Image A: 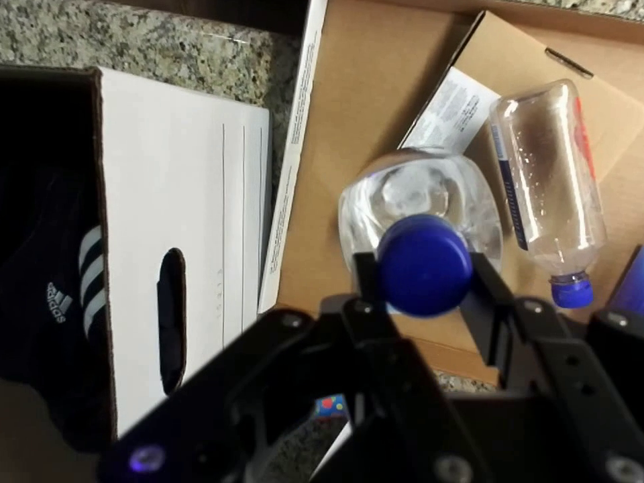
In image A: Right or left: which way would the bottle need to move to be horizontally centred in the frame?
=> Left.
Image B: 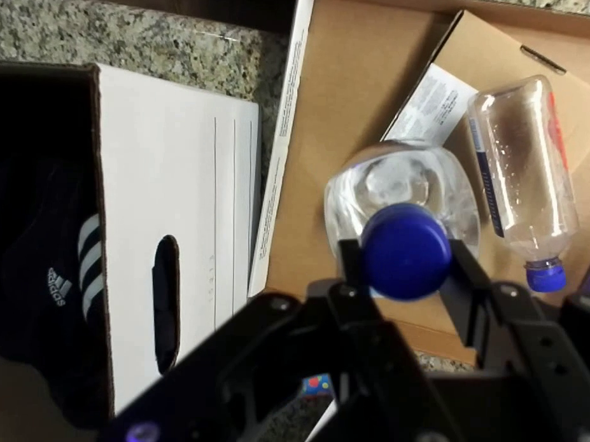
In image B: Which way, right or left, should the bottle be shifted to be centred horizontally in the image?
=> Left.
